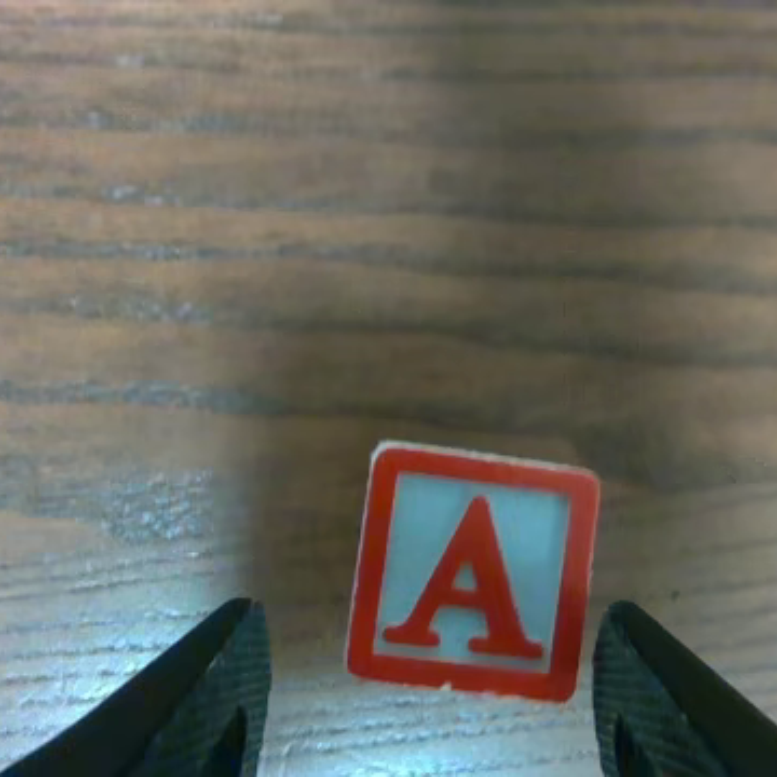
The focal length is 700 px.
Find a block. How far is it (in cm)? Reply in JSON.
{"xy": [480, 521], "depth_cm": 8.5}
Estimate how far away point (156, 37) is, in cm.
12.1
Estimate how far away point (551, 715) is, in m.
0.117
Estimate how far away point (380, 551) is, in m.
0.084
